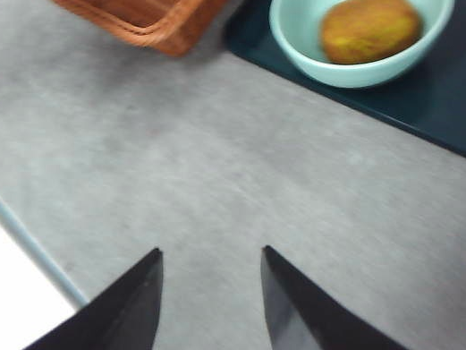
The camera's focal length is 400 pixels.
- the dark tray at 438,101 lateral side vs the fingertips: right
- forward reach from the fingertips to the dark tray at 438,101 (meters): 0.188
